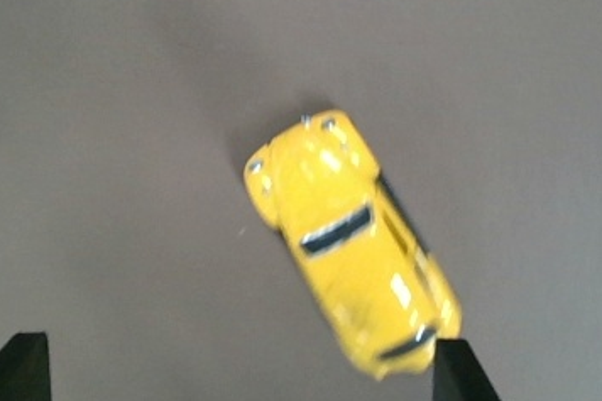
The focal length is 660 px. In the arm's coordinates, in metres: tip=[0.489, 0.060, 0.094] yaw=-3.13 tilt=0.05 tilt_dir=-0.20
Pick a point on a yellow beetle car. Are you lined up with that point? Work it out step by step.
Yellow beetle car: pixel (317, 186)
Where the gripper would land: (272, 235)
Offset right in the image: about 0.018 m
Offset up in the image: about 0.027 m
Image right, in the arm's axes = (cos(yaw), sin(yaw)) = (cos(-3.13), sin(-3.13)) = (-1.000, -0.012)
Image up, in the arm's axes = (-sin(yaw), cos(yaw)) = (0.012, -1.000)
Move = offset right * image right + offset up * image up = 0.018 * (-1.000, -0.012) + 0.027 * (0.012, -1.000) = (-0.018, -0.027) m
Target = tip + move = (0.489, 0.060) + (-0.018, -0.027) = (0.471, 0.033) m
Length of the move = sqrt((-0.018)^2 + (-0.027)^2) = 0.032 m
Lined up (within 0.02 m)? 0.032 >= 0.02, so no
